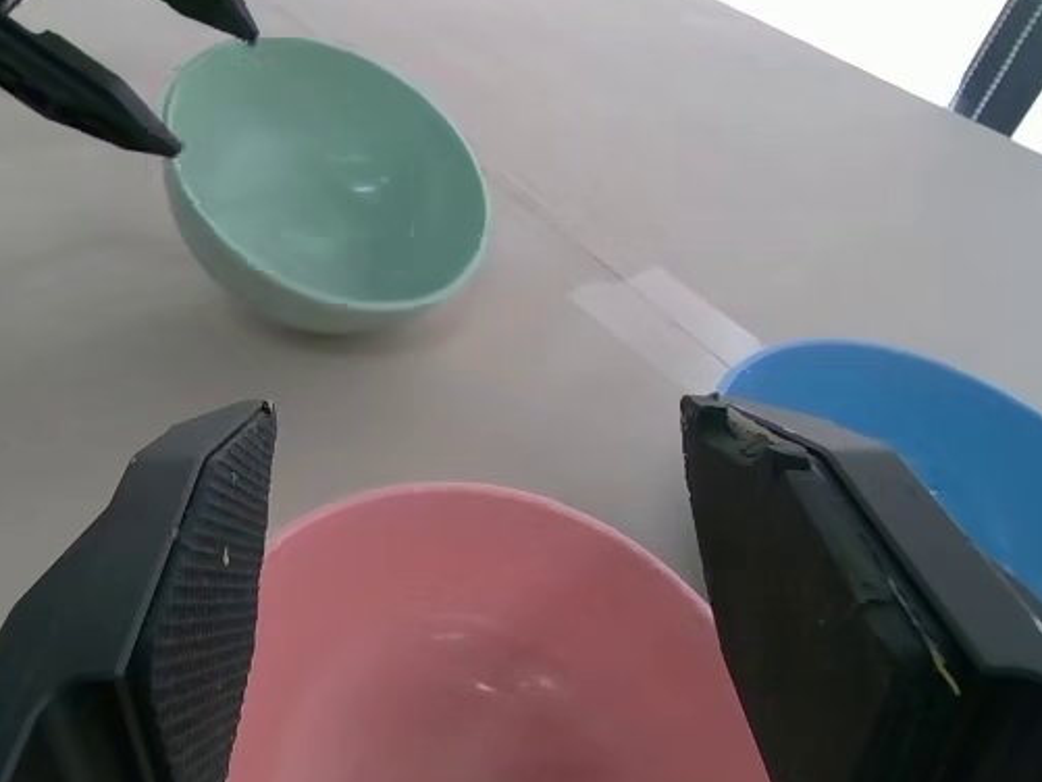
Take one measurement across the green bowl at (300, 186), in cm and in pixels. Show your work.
Physical size ≈ 12.8 cm
Edges: (167, 191), (483, 181)
Apparent size = √((483 - 167)² + (191 - 181)²) = 316 px
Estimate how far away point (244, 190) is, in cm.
34.7
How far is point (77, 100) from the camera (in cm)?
25.3
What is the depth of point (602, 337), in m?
0.37
